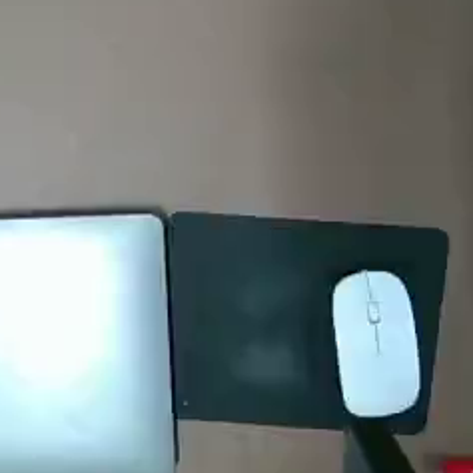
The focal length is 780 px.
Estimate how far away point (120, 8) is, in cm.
55.4
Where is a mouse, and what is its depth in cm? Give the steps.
Location: (380, 360)
Opposite edges: (368, 272), (385, 415)
Size in the image = √((385 - 368)² + (415 - 272)²) = 144 px
Physical size ≈ 10.9 cm
Distance from the camera = focal length · physical size / size in the image = 780 · 10.9 / 144 = 59.0 cm
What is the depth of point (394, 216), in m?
0.57
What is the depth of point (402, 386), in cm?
56.5
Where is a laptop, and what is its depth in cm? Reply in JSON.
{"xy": [6, 340], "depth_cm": 58.5}
